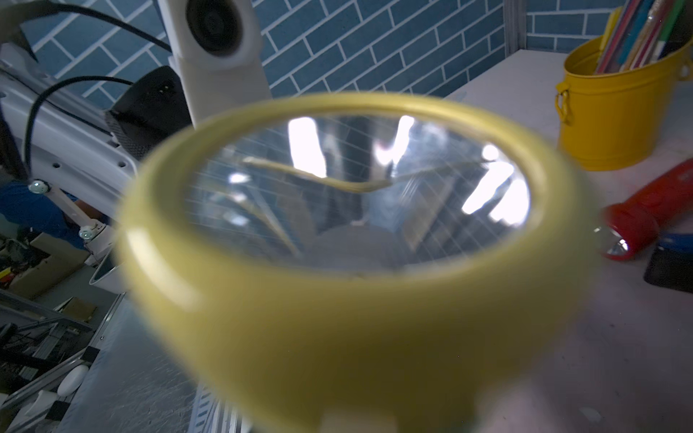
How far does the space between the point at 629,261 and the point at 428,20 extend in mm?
588

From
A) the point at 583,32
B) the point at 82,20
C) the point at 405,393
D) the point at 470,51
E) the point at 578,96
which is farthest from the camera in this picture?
the point at 470,51

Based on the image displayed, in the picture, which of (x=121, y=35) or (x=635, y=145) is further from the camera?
(x=121, y=35)

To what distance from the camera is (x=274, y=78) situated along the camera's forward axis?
55.7cm

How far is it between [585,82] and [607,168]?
11.4 centimetres

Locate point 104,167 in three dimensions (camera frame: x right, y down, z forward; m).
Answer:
(-0.268, -0.058, 0.267)

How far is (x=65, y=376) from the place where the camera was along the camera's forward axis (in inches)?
22.45

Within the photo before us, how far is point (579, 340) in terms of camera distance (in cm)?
22.2

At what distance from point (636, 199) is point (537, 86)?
0.355 metres

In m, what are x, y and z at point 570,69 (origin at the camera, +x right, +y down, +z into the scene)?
(0.265, -0.174, 0.292)

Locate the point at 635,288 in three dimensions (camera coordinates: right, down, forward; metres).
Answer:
(0.267, 0.056, 0.227)

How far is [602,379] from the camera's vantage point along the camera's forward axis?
200 mm

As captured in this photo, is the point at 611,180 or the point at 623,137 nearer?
the point at 623,137

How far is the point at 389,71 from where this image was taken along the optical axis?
611 mm

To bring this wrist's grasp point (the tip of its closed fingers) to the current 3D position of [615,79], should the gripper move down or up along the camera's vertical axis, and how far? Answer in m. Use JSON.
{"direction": "up", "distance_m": 0.186}

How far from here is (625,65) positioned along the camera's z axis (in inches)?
10.01

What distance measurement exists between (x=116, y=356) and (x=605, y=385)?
83.0 cm

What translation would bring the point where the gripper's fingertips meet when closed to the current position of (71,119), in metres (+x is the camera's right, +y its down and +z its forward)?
(-0.263, -0.143, 0.134)

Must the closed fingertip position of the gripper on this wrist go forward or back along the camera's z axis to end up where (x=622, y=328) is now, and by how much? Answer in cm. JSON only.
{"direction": "forward", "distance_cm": 11.9}

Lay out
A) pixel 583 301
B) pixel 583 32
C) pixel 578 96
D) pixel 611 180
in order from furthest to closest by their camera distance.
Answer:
pixel 583 32, pixel 611 180, pixel 578 96, pixel 583 301

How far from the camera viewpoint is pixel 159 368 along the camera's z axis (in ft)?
1.490

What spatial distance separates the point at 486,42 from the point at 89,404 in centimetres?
116.4

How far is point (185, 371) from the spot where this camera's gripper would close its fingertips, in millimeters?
469

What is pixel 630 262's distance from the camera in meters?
0.241

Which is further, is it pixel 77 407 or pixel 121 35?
pixel 77 407

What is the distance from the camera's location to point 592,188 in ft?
1.003

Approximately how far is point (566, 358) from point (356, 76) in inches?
24.26
